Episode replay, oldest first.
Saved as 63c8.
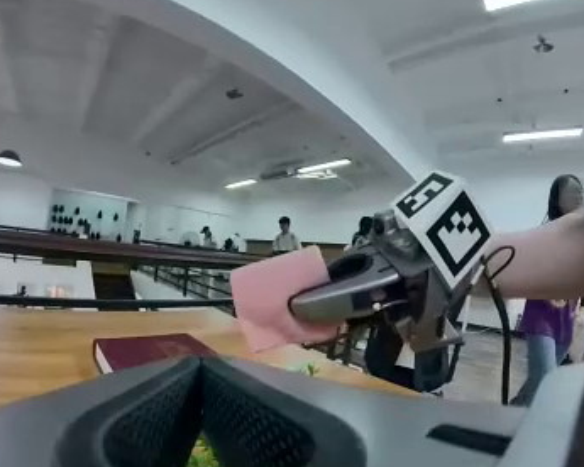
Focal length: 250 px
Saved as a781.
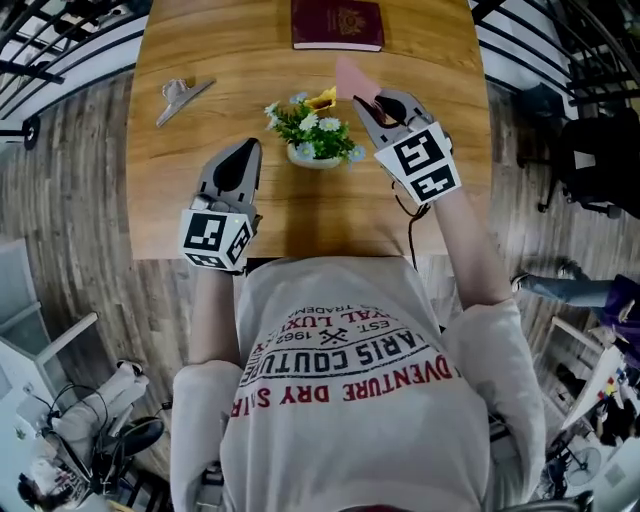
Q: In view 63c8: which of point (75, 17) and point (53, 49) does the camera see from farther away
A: Point (53, 49)
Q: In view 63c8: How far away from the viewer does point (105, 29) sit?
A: Roughly 2.1 m
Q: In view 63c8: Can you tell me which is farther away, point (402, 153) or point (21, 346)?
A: Point (402, 153)
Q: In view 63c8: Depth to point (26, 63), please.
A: Roughly 2.0 m
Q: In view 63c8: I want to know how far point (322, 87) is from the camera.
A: Roughly 1.7 m
